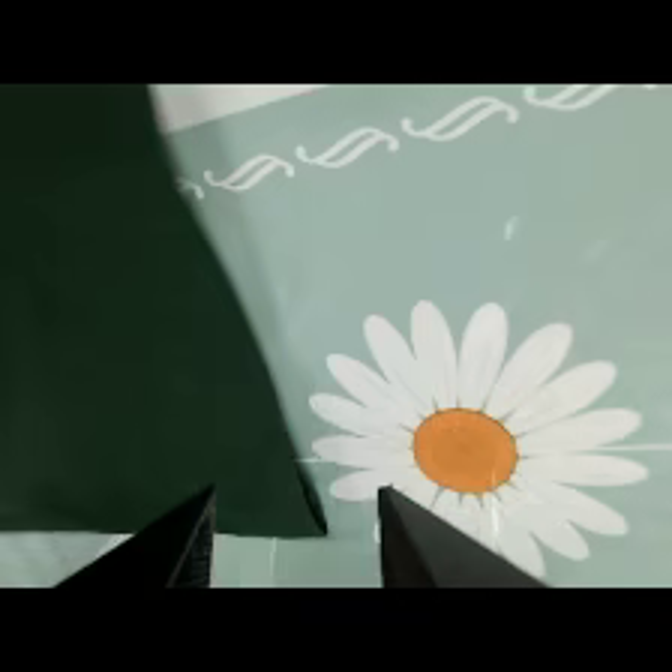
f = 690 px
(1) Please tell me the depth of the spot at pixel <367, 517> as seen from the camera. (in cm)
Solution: Approx. 28.6 centimetres
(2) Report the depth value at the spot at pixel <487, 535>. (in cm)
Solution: Approx. 26.9 centimetres
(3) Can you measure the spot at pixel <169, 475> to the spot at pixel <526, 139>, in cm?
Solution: Approx. 20.4 centimetres
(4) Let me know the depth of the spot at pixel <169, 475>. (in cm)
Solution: Approx. 31.4 centimetres
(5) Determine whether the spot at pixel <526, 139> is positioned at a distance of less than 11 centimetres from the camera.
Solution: No
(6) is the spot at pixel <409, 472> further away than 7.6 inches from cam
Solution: Yes
